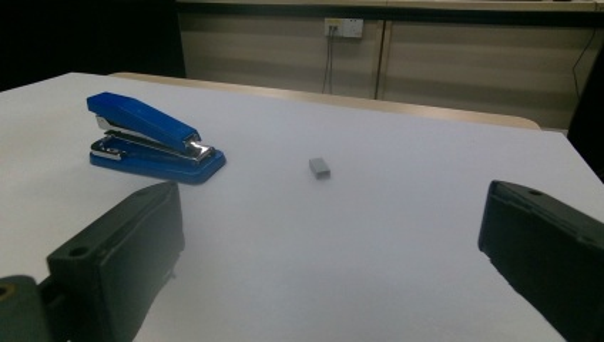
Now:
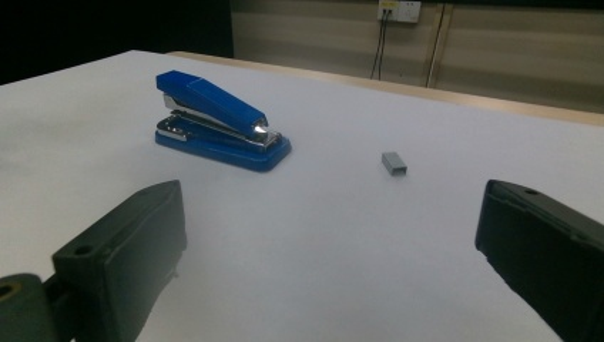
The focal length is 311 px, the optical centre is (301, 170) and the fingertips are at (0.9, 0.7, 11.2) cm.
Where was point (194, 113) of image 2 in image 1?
[129, 133]
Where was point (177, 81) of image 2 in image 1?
[109, 103]
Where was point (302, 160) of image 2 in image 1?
[236, 171]
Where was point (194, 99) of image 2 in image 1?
[127, 119]
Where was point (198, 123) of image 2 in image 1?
[133, 142]
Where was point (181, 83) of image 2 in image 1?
[113, 104]
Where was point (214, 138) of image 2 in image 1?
[149, 156]
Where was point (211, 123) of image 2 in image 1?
[146, 141]
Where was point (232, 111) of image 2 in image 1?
[164, 129]
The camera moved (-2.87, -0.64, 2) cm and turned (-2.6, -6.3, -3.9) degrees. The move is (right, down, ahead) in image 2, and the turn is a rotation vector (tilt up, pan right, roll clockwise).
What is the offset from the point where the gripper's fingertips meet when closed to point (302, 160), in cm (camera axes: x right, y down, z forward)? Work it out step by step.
Same point in image 1: (236, 171)
Lens distortion: small
With the camera's turn undone = (236, 171) rotated by (2.6, 6.3, 3.9) degrees = (272, 154)
Shift in x = 272 - 302 = -30 px
Pixels from centre = 272 - 301 = -29 px
Depth = (focal length · move right - pixels from centre · move ahead) / shift = (311 · (-2.87) - (-29) · 2) / (-30) = (-892.57 - (-58)) / (-30) = -834.57 / (-30) = 27.8 cm
Right of the camera = (x - centre x) · depth / focal length = (302 - 301) · 27.8 / 311 = 0.1 cm
Down from the camera = (y - centre y) · depth / focal length = (160 - 170) · 27.8 / 311 = -0.9 cm
From the fingertips = (right, down, depth) - fingertips = (0.1, -0.9, 27.8) - (0.9, 0.7, 11.2) = (-0.8, -1.6, 16.6) cm
Is that point where the fingertips would close? no
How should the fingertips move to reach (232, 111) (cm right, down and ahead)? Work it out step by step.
Same point in image 1: (164, 129)
Lens distortion: small
With the camera's turn undone = (164, 129) rotated by (2.6, 6.3, 3.9) degrees = (206, 109)
Shift in x = 206 - 232 = -26 px
Pixels from centre = 206 - 301 = -95 px
Depth = (focal length · move right - pixels from centre · move ahead) / shift = (311 · (-2.87) - (-95) · 2) / (-26) = (-892.57 - (-190)) / (-26) = -702.57 / (-26) = 27.0 cm
Right of the camera = (x - centre x) · depth / focal length = (232 - 301) · 27.0 / 311 = -6.0 cm
Down from the camera = (y - centre y) · depth / focal length = (111 - 170) · 27.0 / 311 = -5.1 cm
From the fingertips = (right, down, depth) - fingertips = (-6.0, -5.1, 27.0) - (0.9, 0.7, 11.2) = (-6.9, -5.8, 15.8) cm
Is that point where the fingertips would close? no
